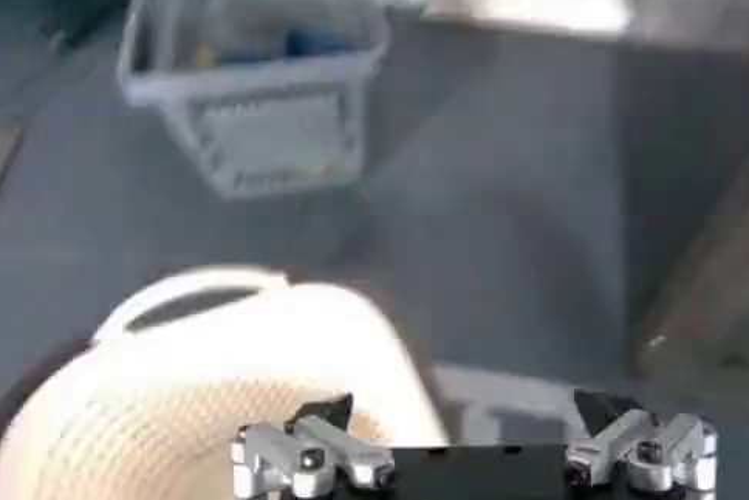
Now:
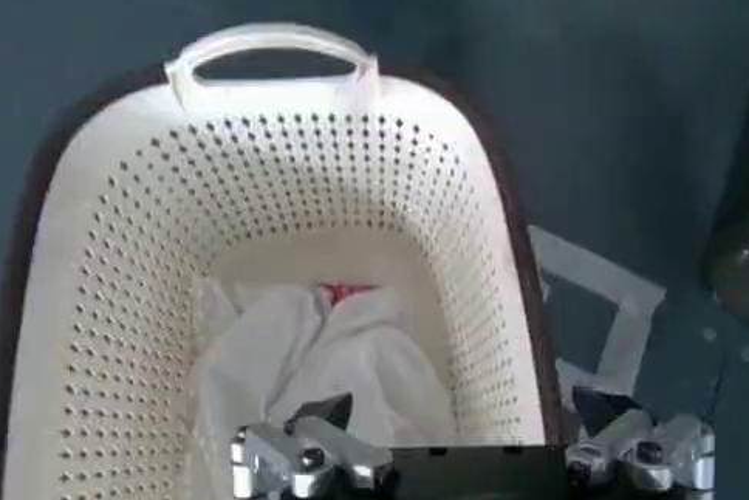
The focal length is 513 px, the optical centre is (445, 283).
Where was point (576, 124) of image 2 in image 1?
[480, 266]
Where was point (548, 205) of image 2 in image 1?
[474, 342]
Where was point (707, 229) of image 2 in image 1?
[620, 326]
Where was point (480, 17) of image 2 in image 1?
[377, 200]
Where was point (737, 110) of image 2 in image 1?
[612, 220]
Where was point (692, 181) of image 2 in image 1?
[594, 288]
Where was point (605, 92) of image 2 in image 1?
[498, 233]
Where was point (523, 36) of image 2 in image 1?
[417, 206]
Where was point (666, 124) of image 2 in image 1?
[557, 247]
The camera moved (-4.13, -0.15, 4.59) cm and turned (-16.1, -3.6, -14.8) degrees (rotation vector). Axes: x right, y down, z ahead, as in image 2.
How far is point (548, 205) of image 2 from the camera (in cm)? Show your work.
In image 1: (474, 342)
Lens distortion: small
With the camera's turn undone = (474, 342) rotated by (16.1, 3.6, 14.8) degrees = (509, 208)
Parallax in x = 509 - 548 = -39 px
Pixels from centre = 509 - 445 = 64 px
Depth = (focal length * move right - pixels from centre * move ahead) / parallax = (513 * (-4.13) - 64 * 4.59) / (-39) = (-2118.69 - 293.76) / (-39) = -2412.45 / (-39) = 61.9 cm
